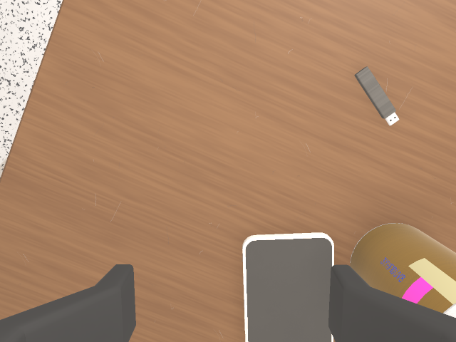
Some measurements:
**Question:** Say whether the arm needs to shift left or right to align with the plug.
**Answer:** Right

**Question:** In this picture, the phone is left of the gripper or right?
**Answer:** Right

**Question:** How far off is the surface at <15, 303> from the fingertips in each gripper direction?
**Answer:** 170 mm left, 93 mm down, 168 mm forward

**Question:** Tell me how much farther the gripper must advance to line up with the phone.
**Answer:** 165 mm

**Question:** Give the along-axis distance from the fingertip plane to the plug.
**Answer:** 171 mm

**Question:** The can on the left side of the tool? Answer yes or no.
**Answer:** No

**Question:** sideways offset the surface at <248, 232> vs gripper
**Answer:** 13 mm right

